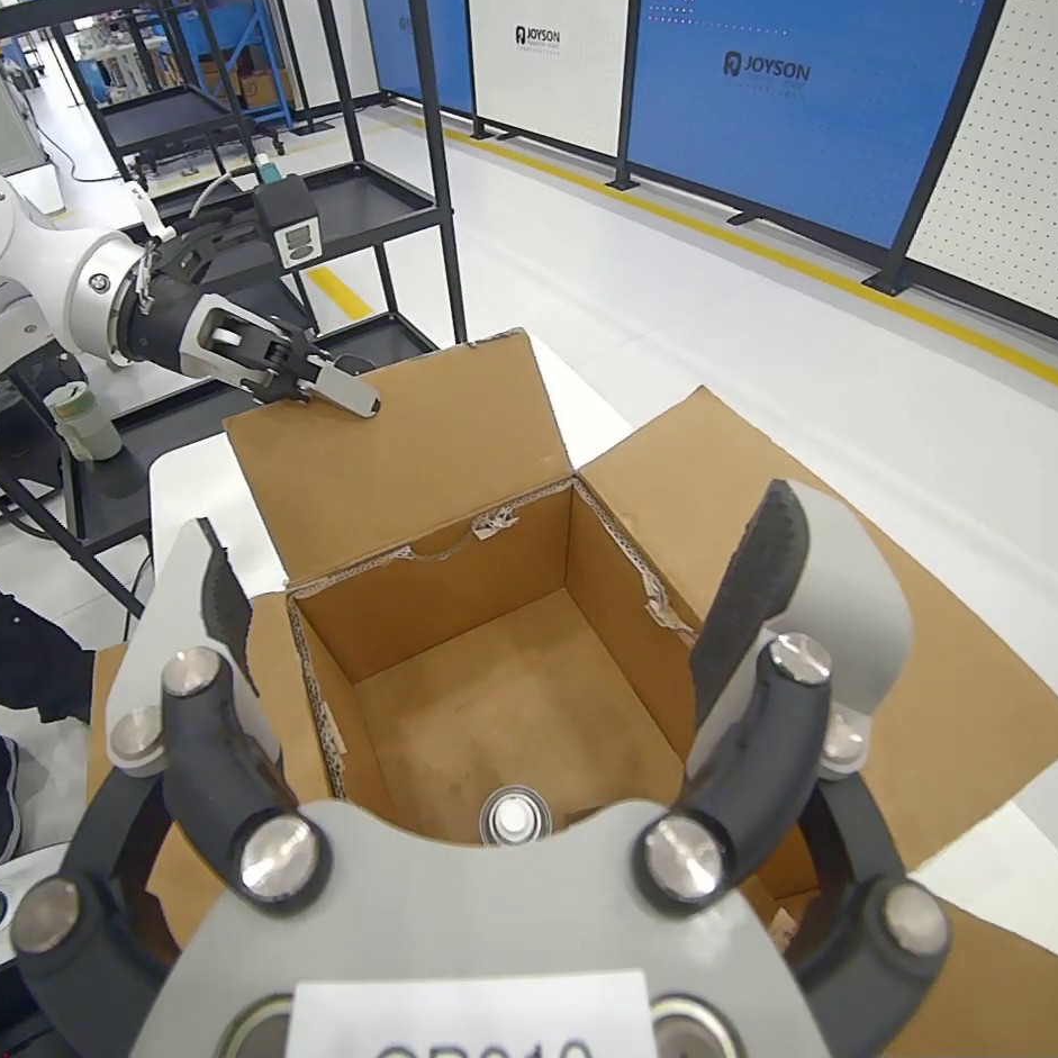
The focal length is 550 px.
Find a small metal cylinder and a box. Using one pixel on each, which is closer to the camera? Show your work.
Small metal cylinder: at (516, 816), depth ≈ 40.7 cm
Box: at (481, 618), depth ≈ 52.3 cm
Depths: 40.7 < 52.3
Closer: small metal cylinder
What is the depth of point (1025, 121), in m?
1.447
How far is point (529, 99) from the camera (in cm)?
285.3
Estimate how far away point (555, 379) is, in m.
0.793
